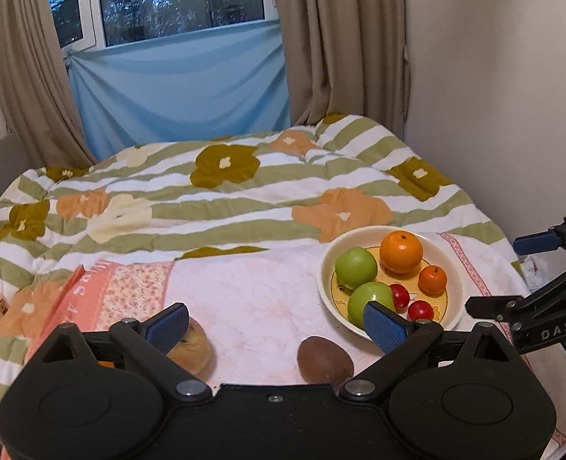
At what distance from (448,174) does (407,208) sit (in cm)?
56.5

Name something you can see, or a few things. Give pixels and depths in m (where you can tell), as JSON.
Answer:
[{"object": "floral quilt", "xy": [219, 189], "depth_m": 0.911}, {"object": "window", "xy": [180, 6]}]

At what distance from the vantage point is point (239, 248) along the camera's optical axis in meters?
0.71

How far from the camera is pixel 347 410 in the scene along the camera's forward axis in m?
0.05

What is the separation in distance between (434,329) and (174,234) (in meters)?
0.78

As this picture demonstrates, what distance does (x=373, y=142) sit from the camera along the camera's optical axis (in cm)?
107.4

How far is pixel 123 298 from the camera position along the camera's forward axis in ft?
1.21

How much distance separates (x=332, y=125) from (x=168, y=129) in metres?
0.86

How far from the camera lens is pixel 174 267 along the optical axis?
1.375ft

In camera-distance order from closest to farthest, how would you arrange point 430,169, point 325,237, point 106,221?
point 325,237
point 106,221
point 430,169

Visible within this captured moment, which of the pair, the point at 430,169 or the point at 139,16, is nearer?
the point at 430,169

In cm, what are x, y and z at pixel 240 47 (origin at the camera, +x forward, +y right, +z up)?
(122.8, -21.0, 92.9)

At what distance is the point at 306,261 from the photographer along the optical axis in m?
0.41

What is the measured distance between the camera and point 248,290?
14.77 inches

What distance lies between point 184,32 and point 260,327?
1445mm

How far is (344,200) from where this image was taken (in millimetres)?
831

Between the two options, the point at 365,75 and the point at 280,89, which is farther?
the point at 280,89

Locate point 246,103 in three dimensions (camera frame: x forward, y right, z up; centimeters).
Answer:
(141.5, -18.9, 67.5)
